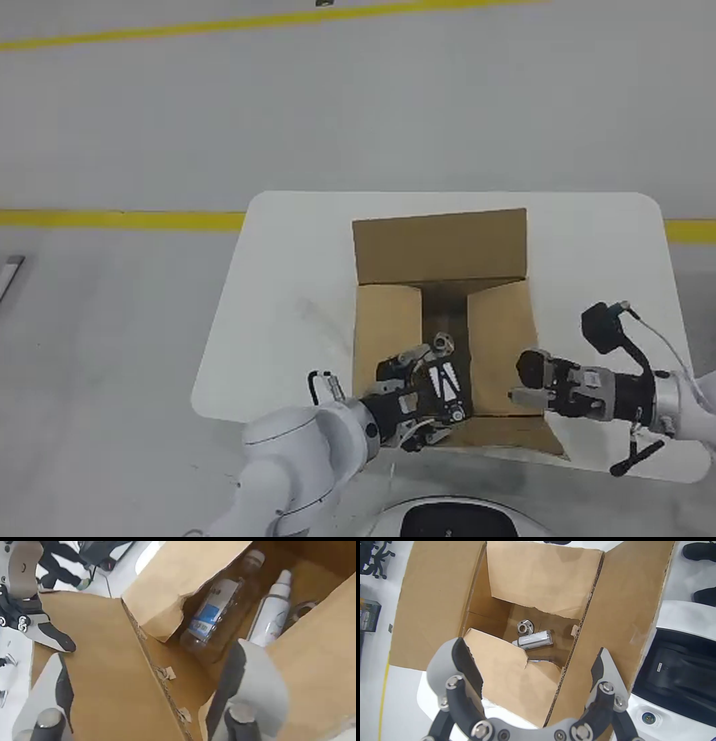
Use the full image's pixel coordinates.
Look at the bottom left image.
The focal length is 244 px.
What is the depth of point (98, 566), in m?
2.415
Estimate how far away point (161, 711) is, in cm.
22.4
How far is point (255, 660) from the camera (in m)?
0.094
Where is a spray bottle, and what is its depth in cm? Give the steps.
Position in the image: (270, 606)
Opposite edges: (261, 602), (288, 613)
Apparent size = sqrt((288 - 261)^2 + (613 - 602)^2) = 29 px
Physical size: about 3.8 cm
Depth = focal length * physical size / apparent size = 244 * 3.8 / 29 = 32.0 cm
